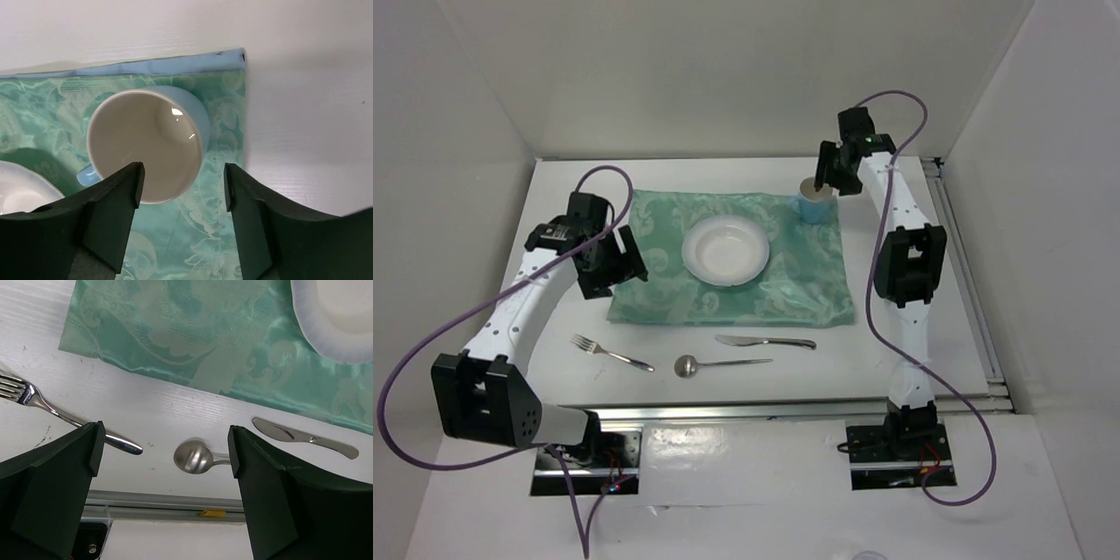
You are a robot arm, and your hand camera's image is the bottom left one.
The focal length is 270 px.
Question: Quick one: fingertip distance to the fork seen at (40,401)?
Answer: 181 millimetres

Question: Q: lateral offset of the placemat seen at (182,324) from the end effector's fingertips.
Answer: right by 12 millimetres

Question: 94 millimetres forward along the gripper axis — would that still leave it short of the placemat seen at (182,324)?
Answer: yes

